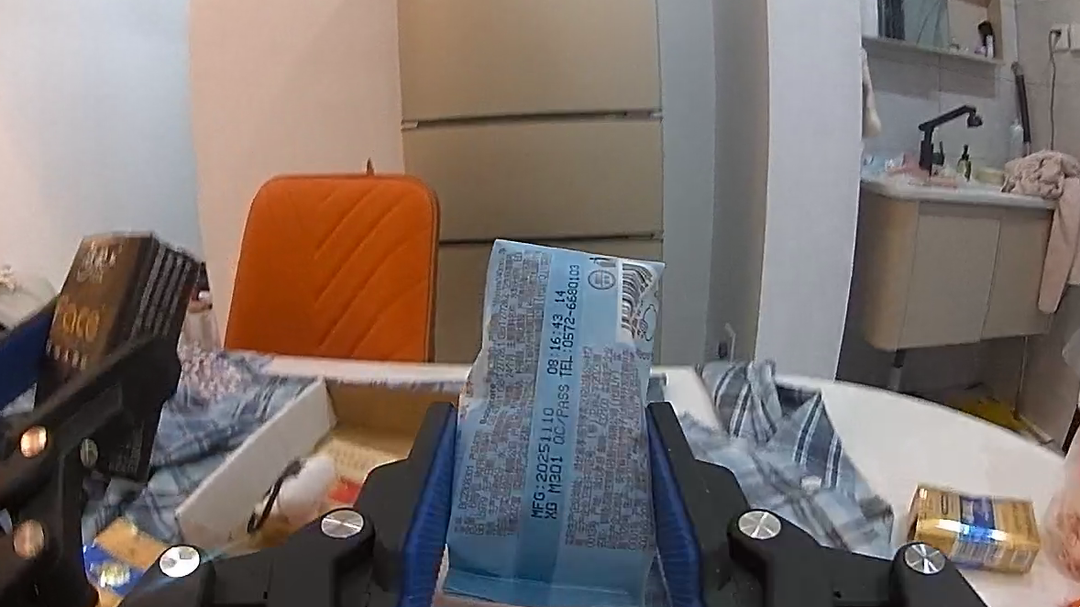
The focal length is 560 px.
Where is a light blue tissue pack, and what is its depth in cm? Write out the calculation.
Location: (556, 433)
Edges: (458, 417), (646, 437)
Apparent size = sqrt((646 - 458)^2 + (437 - 417)^2) = 189 px
Real size: about 3.6 cm
Depth = focal length * real size / apparent size = 560 * 3.6 / 189 = 10.7 cm
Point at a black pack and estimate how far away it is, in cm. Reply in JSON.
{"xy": [112, 314], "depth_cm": 11.0}
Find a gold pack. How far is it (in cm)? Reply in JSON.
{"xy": [978, 529], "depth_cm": 22.5}
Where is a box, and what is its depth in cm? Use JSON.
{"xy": [258, 479], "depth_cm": 31.5}
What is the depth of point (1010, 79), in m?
1.426
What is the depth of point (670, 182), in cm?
163.8
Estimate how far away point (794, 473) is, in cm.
31.0
